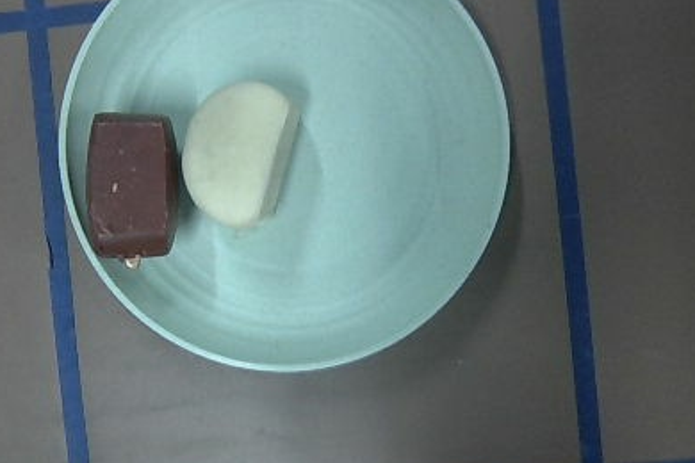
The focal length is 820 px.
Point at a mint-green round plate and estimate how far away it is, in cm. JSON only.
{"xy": [310, 8], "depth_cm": 38.3}
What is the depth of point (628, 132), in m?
0.383
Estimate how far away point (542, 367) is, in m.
0.386
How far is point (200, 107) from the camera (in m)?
0.353
